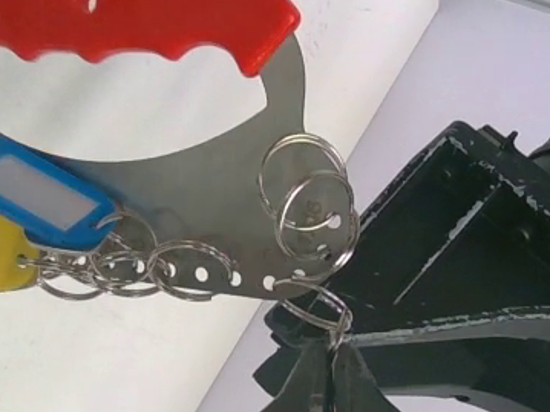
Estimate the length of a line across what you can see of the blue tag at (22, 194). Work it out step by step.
Real size ≈ 1.8 cm
Endpoints: (9, 220), (43, 158)
Size in the image = √((43 − 9)² + (220 − 158)²) = 71 px
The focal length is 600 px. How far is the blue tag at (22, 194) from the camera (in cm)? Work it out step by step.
Depth = focal length × real size ÷ size in the image = 600 × 1.8 ÷ 71 = 15.2 cm
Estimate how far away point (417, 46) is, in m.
0.840
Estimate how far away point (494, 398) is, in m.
0.229
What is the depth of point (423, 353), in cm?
22.3
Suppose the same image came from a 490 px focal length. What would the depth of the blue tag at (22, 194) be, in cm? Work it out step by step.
Depth = focal length × real size ÷ size in the image = 490 × 1.8 ÷ 71 = 12.4 cm
